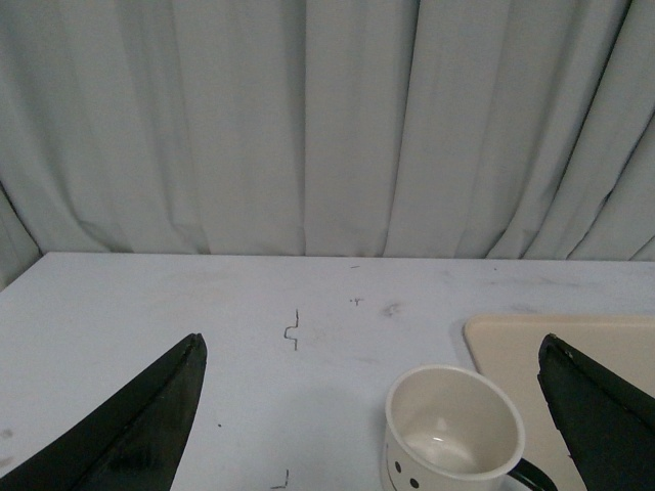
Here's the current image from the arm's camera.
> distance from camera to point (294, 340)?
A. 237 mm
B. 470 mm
B
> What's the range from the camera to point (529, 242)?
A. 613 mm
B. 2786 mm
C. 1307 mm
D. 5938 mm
A
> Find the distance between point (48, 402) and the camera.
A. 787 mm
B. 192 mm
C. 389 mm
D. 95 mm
C
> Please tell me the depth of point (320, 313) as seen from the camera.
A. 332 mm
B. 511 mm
B
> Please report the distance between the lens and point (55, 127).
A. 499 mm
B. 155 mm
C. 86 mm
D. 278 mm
A
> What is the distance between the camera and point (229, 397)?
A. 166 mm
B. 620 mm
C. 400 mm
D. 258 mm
C
